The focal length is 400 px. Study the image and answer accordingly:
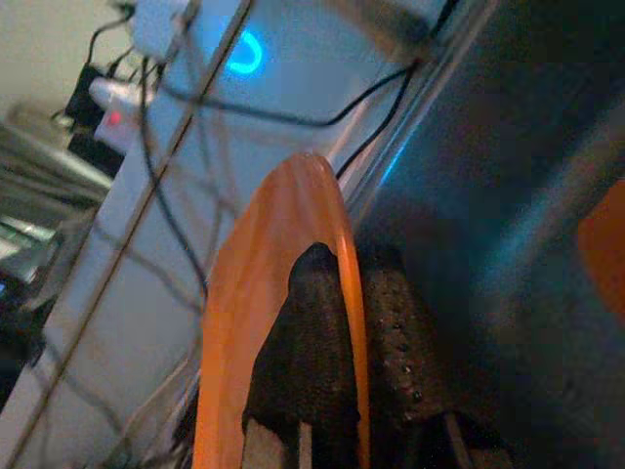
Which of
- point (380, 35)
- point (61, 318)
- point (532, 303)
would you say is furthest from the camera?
point (61, 318)

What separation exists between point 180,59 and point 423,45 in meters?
0.249

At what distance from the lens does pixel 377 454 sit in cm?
6.0

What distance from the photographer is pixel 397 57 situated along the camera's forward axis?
16.99 inches

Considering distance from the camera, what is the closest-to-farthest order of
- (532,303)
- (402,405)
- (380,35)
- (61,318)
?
1. (402,405)
2. (532,303)
3. (380,35)
4. (61,318)

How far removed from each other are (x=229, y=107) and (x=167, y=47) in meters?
0.083

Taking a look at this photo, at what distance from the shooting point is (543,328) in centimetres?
33.7

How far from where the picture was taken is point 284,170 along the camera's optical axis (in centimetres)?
16.0

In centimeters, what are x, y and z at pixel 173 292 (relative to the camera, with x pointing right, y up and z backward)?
(-17.8, -7.3, -50.1)

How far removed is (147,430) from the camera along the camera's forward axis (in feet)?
1.865

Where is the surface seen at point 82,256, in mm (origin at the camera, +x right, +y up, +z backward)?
(-280, -26, -478)

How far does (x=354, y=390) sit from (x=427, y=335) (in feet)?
0.048

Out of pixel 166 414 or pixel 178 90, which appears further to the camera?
pixel 166 414

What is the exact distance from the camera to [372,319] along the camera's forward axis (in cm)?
6.8

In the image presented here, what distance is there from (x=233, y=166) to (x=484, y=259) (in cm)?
29.0

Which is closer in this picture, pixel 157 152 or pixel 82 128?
pixel 157 152

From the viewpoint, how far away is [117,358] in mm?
531

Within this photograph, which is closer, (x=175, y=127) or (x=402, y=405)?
(x=402, y=405)

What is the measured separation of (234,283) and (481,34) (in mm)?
324

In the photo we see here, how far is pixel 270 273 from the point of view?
0.180m

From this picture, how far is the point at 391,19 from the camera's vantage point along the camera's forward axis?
0.376 metres

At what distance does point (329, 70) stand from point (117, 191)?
0.905 feet

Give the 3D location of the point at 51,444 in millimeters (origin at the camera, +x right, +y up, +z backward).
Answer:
(-383, -304, -577)
